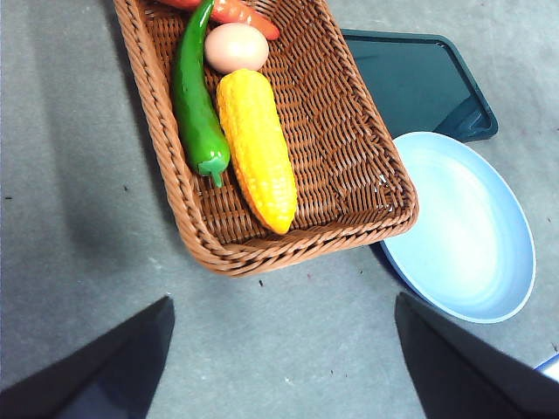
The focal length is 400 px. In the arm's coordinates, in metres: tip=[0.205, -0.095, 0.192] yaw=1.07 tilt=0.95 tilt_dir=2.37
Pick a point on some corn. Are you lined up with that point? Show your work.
Corn: at (257, 149)
Going straight down, the gripper lands at: (193, 383)
Error right in the image ≈ 0.018 m
Error up in the image ≈ 0.155 m
Image right, in the arm's axes = (cos(yaw), sin(yaw)) = (cos(1.07), sin(1.07)) = (0.480, 0.877)
Image up, in the arm's axes = (-sin(yaw), cos(yaw)) = (-0.877, 0.480)
Move = error right × image right + error up × image up = 0.018 × (0.480, 0.877) + 0.155 × (-0.877, 0.480) = (-0.127, 0.090) m
New position = tip + move = (0.205, -0.095) + (-0.127, 0.090) = (0.078, -0.005) m
Length of the move = √((-0.127)² + 0.090²) = 0.156 m
Lined up (within 0.02 m)? 0.156 ≥ 0.02, so no
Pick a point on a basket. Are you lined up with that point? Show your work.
Basket: at (358, 166)
Going straight down, the gripper lands at: (193, 383)
Error right in the image ≈ 0.118 m
Error up in the image ≈ 0.180 m
Image right, in the arm's axes = (cos(yaw), sin(yaw)) = (cos(1.07), sin(1.07)) = (0.480, 0.877)
Image up, in the arm's axes = (-sin(yaw), cos(yaw)) = (-0.877, 0.480)
Move = error right × image right + error up × image up = 0.118 × (0.480, 0.877) + 0.180 × (-0.877, 0.480) = (-0.101, 0.190) m
New position = tip + move = (0.205, -0.095) + (-0.101, 0.190) = (0.104, 0.095) m
Length of the move = √((-0.101)² + 0.190²) = 0.215 m
Lined up (within 0.02 m)? 0.215 ≥ 0.02, so no
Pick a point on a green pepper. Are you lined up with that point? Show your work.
Green pepper: at (195, 104)
Going straight down, the gripper lands at: (193, 383)
Error right in the image ≈ -0.031 m
Error up in the image ≈ 0.192 m
Image right, in the arm's axes = (cos(yaw), sin(yaw)) = (cos(1.07), sin(1.07)) = (0.480, 0.877)
Image up, in the arm's axes = (-sin(yaw), cos(yaw)) = (-0.877, 0.480)
Move = error right × image right + error up × image up = -0.031 × (0.480, 0.877) + 0.192 × (-0.877, 0.480) = (-0.183, 0.065) m
New position = tip + move = (0.205, -0.095) + (-0.183, 0.065) = (0.022, -0.030) m
Length of the move = √((-0.183)² + 0.065²) = 0.194 m
Lined up (within 0.02 m)? 0.194 ≥ 0.02, so no
